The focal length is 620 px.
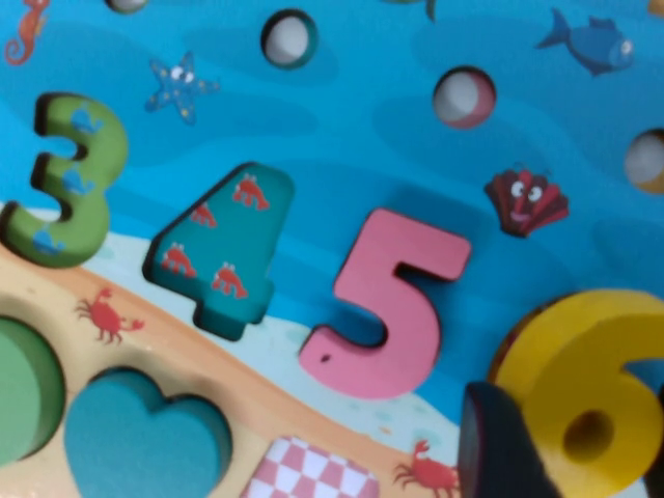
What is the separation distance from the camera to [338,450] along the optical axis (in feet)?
0.446

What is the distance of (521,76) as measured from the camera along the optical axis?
124 millimetres

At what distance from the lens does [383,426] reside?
0.134 metres

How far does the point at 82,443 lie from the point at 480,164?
10.4 cm

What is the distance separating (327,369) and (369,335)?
0.011 meters

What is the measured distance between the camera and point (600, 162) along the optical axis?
0.404 feet

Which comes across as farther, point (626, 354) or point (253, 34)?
point (253, 34)

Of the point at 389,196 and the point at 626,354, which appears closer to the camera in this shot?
the point at 626,354

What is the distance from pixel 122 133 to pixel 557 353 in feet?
0.332

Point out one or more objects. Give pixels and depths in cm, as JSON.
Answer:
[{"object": "board", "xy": [342, 125], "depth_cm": 13.1}]

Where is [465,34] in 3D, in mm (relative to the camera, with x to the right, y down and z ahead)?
(28, -44, 125)

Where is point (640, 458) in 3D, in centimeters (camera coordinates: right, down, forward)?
(5.6, 3.6, 11.2)

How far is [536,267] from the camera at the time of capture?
0.126m

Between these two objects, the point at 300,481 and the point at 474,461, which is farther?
the point at 300,481

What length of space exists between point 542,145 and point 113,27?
95 mm

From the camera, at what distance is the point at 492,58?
12.5cm

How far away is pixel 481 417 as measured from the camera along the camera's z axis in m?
0.097

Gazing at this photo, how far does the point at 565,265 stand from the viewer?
12.5 centimetres
